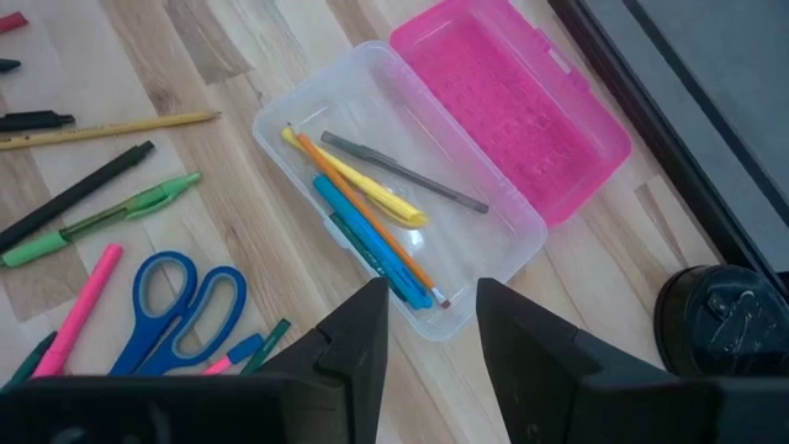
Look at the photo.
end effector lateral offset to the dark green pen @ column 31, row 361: 242 mm left
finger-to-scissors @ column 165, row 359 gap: 237 mm
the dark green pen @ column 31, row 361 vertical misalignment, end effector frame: 115 mm down
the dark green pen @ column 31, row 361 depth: 253 mm
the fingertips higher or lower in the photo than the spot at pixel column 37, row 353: higher
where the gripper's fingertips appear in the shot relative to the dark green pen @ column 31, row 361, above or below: above
